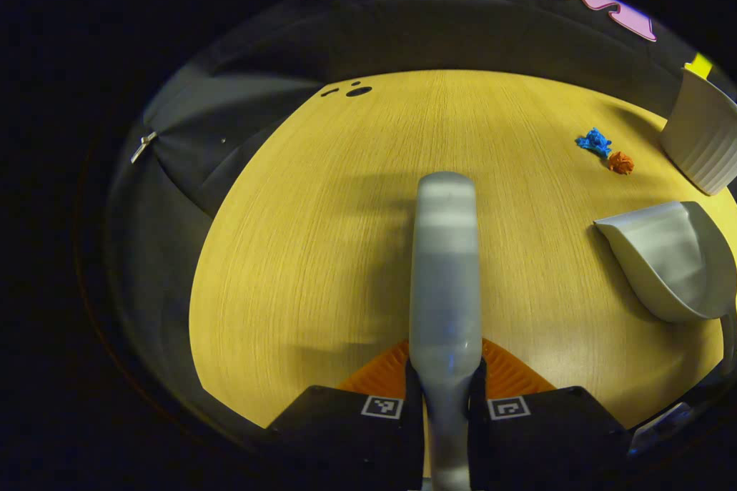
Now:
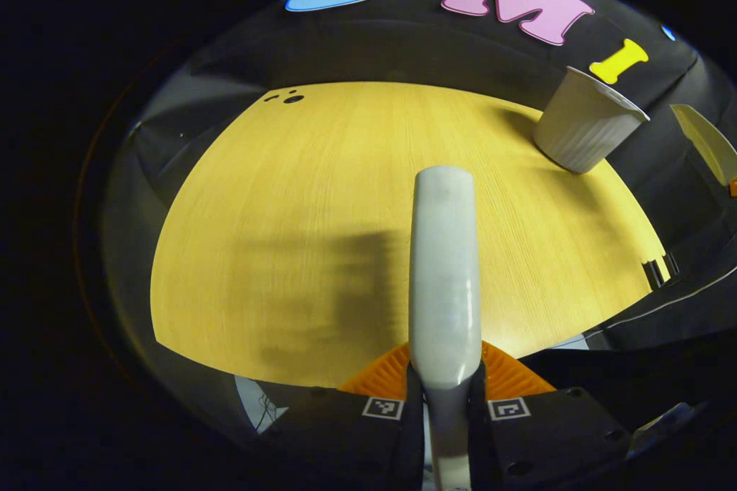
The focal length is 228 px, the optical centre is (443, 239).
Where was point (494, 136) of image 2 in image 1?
[615, 142]
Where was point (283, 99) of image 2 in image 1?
[345, 92]
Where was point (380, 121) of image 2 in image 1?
[485, 117]
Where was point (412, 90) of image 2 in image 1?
[509, 80]
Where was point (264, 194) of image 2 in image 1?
[328, 220]
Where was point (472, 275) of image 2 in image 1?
moved
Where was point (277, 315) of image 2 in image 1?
hidden
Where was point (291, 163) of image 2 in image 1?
[367, 174]
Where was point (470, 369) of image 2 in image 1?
on the gripper
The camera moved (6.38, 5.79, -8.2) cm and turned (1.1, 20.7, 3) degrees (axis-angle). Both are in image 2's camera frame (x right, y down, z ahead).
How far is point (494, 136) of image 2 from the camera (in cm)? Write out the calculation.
Match in image 1: (615, 142)
Lens distortion: too large to triangulate
Depth by eye: about 42.1 cm
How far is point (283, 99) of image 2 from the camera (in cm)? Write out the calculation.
Match in image 1: (345, 92)
Lens distortion: too large to triangulate
Depth by eye: about 34.4 cm
